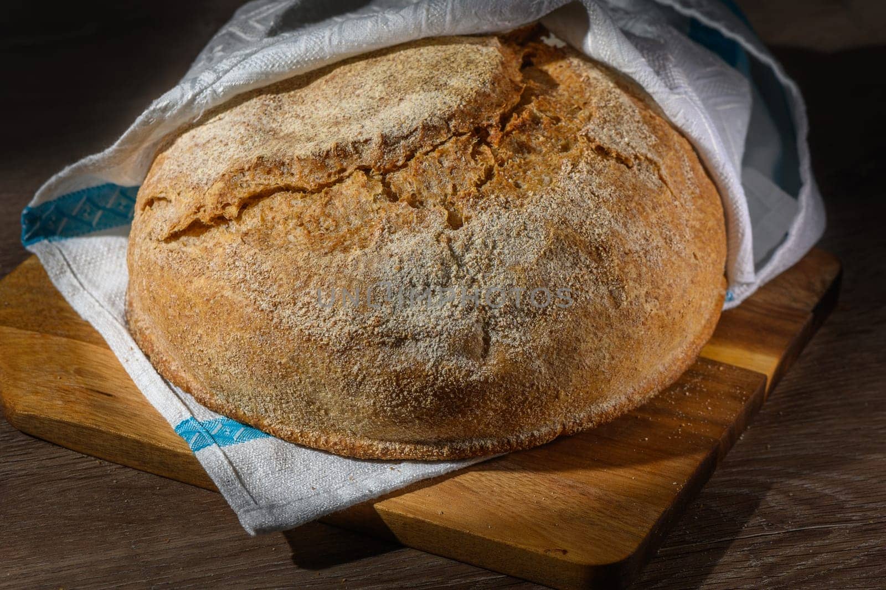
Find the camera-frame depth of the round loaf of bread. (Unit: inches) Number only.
22.7

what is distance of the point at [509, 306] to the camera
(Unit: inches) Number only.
22.6

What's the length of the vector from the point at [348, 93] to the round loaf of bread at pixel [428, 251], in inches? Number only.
3.8

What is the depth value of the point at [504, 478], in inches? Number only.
23.4

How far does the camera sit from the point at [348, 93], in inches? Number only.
24.8

